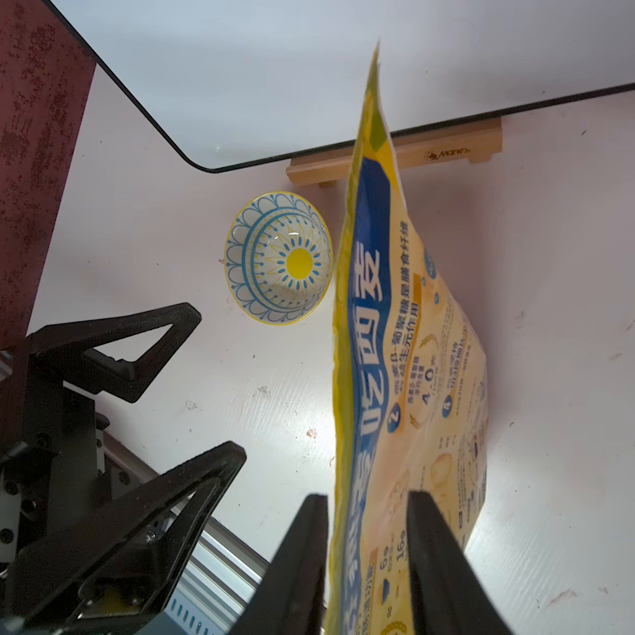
pointing at the wooden stand at (x=472, y=142): required horizontal and vertical move
Measure in cm.
right by 8.5 centimeters / up by 7.3 centimeters
The gripper needs to line up with the bowl at (x=279, y=259); what side-to-side move does that take, in cm?
left by 9.6 centimeters
Along the tool's pointing axis, how far past the tip is the bowl at (x=279, y=259), in cm?
31.4 centimeters
